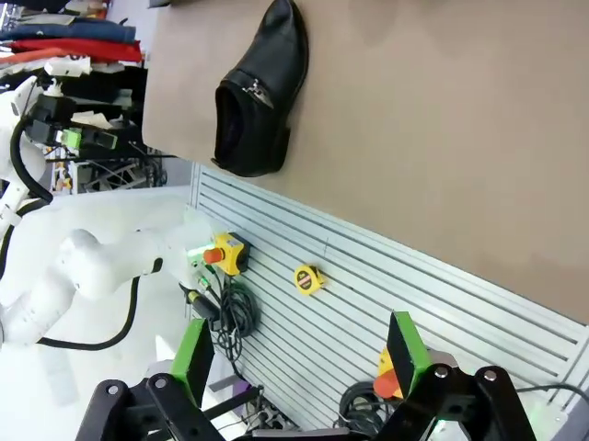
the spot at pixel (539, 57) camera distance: 9.0 in.
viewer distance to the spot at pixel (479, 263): 12.3 in.
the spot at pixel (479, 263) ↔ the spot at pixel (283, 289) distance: 19.1 in.
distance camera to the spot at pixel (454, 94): 12.0 in.
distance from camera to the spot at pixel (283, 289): 28.9 in.
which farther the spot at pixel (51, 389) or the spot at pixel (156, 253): The spot at pixel (51, 389).
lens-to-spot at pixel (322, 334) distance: 26.4 in.
